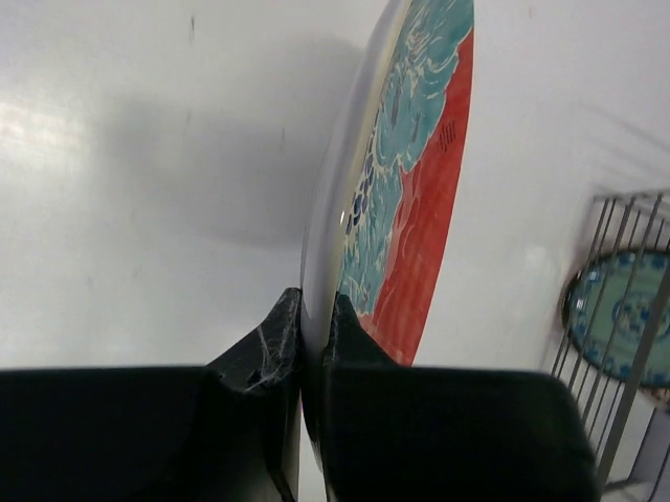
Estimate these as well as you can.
Q: Calculate the distance from pixel column 139, row 133 to pixel column 215, row 53. Measure in cm.
A: ~7 cm.
Q: What's the 3D distance pixel column 128, row 321 to pixel column 530, row 122 in cm?
A: ~39 cm.
Q: For this image, determine the depth of pixel column 215, row 53. Measure in cm.
A: ~26 cm.
Q: What's the camera's distance to pixel column 128, row 321 in cm?
A: ~27 cm.
Q: Please tell me whether pixel column 530, row 122 or pixel column 139, row 133 is farther from the camera.
A: Pixel column 530, row 122.
Q: Depth reading at pixel column 75, row 271 in cm?
A: ~25 cm.
